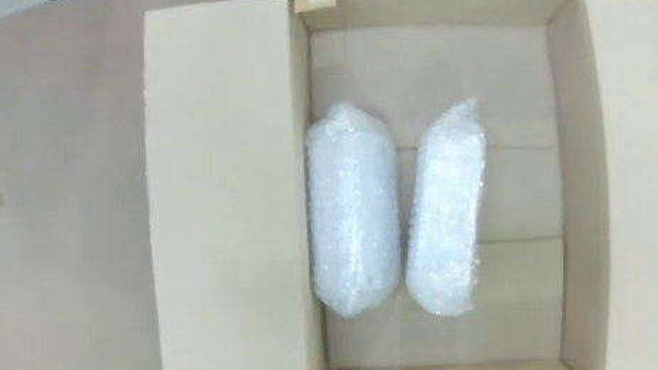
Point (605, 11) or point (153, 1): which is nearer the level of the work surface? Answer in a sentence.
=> The one that's lower is point (153, 1).
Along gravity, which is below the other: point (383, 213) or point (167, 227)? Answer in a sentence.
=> Of point (383, 213) and point (167, 227), point (383, 213) is lower.
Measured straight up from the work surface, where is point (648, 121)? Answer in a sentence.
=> Relative to the work surface, the height of point (648, 121) is 4.2 inches.
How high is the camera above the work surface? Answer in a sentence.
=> The lens's height over the work surface is 19.8 inches.
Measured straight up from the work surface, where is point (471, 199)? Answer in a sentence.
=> Relative to the work surface, the height of point (471, 199) is 3.2 inches.
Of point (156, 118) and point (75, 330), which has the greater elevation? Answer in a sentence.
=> The one that's higher is point (156, 118).
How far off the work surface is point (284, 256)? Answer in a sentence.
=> Relative to the work surface, the height of point (284, 256) is 4.4 inches.
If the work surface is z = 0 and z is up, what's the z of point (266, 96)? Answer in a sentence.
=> Relative to the work surface, the height of point (266, 96) is 4.3 inches.
